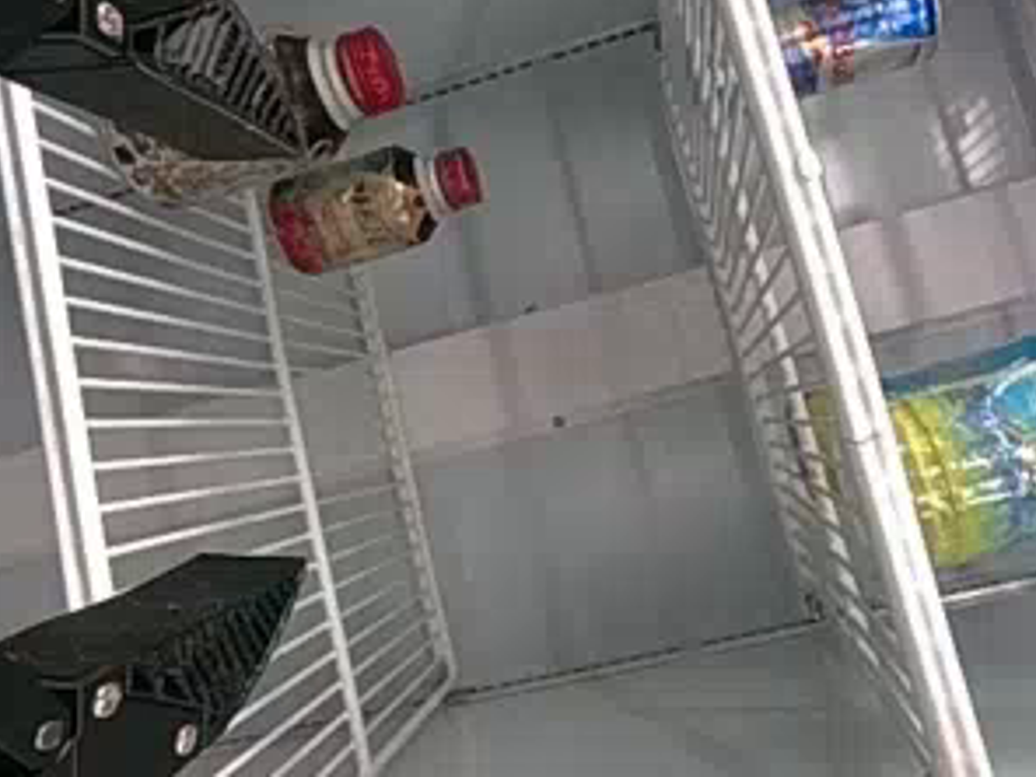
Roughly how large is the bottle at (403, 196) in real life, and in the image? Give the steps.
Real size ≈ 13.1 cm
Opposite edges: (277, 235), (478, 174)
Size in the image = √((478 − 277)² + (235 − 174)²) = 210 px
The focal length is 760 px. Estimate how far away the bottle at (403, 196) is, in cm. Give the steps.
Depth = focal length × real size ÷ size in the image = 760 × 13.1 ÷ 210 = 47.4 cm
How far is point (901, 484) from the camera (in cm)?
23.6
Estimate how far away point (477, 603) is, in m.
0.616
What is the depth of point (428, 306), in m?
0.636
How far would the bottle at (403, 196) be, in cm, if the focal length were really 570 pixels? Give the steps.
Depth = focal length × real size ÷ size in the image = 570 × 13.1 ÷ 210 = 35.6 cm
